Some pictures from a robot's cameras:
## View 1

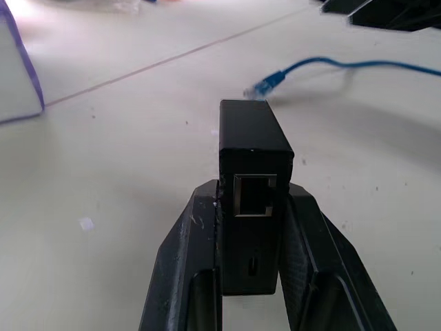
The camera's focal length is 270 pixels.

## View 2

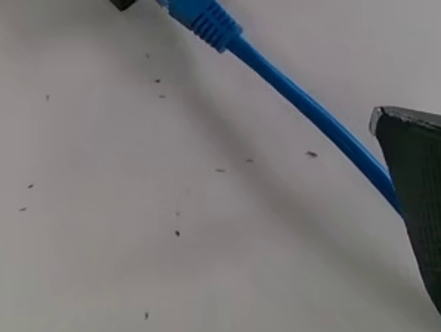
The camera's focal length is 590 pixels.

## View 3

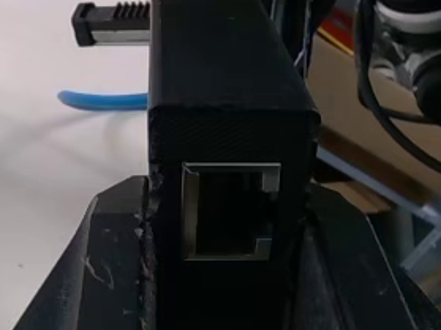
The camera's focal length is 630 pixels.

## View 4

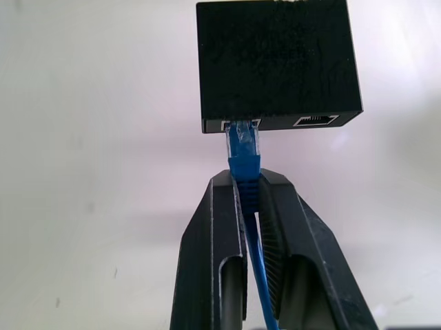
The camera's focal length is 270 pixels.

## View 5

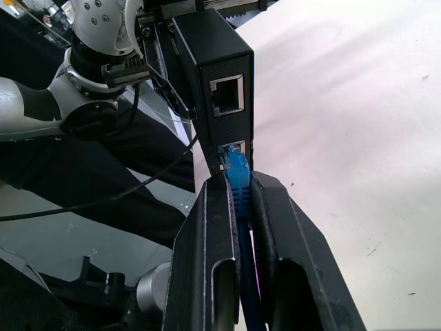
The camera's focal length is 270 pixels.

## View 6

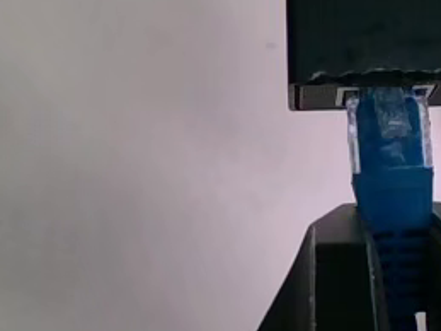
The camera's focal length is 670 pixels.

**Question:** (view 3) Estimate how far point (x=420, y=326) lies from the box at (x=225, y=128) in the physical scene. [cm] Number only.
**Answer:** 3.1

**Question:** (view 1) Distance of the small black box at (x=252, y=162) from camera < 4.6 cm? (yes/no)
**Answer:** No.

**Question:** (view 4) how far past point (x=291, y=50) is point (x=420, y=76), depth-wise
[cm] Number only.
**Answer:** 11.8

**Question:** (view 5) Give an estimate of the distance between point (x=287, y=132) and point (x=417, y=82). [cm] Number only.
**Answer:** 11.9

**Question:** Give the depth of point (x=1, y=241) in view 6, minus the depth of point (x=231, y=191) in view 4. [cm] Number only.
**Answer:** 8.3

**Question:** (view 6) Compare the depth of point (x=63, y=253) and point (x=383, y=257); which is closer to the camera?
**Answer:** point (x=383, y=257)

